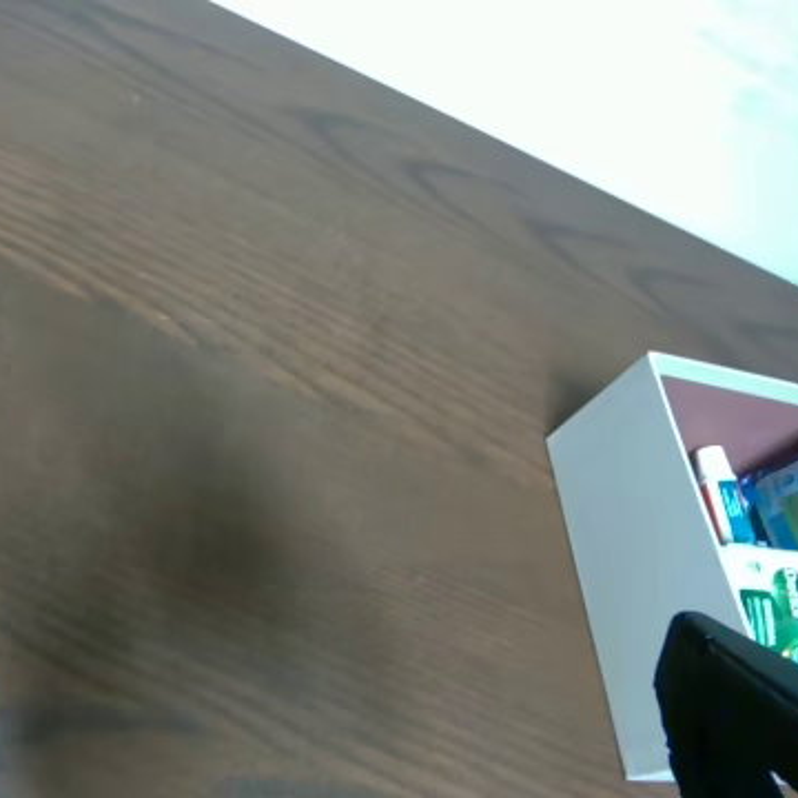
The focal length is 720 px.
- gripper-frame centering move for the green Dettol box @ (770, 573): right: 249 mm, down: 177 mm
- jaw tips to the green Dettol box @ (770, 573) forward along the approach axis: 229 mm
